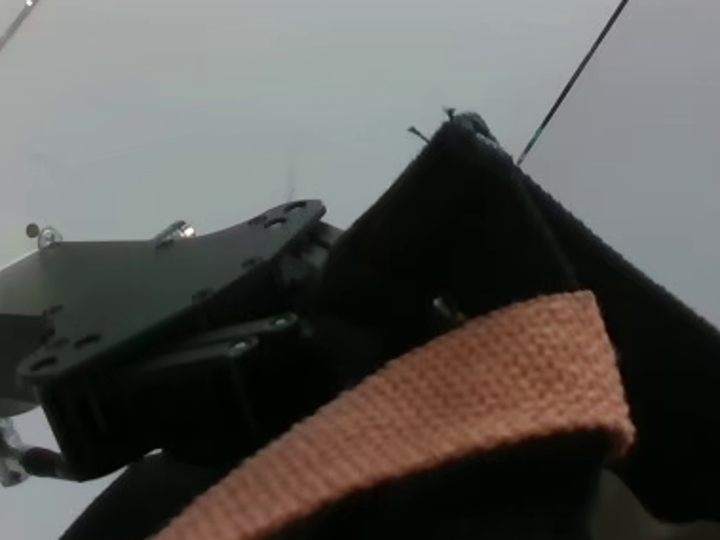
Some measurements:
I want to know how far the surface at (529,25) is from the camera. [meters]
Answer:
0.98 m
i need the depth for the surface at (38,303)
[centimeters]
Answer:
25 cm
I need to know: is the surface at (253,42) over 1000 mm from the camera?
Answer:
no
